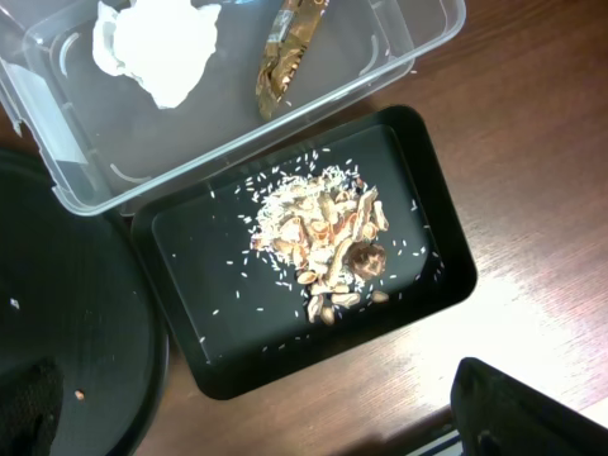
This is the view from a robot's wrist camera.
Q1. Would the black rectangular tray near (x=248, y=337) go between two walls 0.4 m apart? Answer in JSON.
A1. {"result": true}

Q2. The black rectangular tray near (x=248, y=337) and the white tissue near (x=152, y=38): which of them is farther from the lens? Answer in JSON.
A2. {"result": "black rectangular tray"}

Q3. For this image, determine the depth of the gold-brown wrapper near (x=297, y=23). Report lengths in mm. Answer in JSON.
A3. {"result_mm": 354}

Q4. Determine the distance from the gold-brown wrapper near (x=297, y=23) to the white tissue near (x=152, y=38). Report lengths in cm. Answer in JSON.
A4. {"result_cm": 12.6}

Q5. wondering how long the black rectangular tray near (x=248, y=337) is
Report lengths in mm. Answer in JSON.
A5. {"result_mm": 277}

